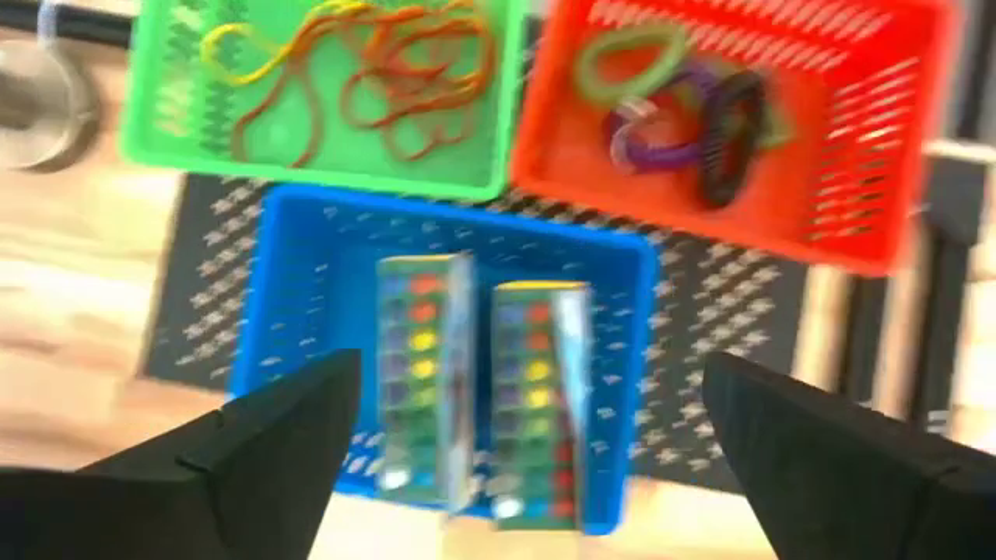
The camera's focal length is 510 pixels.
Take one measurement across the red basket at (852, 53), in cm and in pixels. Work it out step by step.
True size ≈ 14.9 cm
Edges: (537, 58), (919, 140)
Size in pixels = √((919 − 537)² + (140 − 58)²) = 391 px
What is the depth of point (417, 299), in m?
0.148
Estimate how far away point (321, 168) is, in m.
0.249
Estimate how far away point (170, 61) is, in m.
0.208
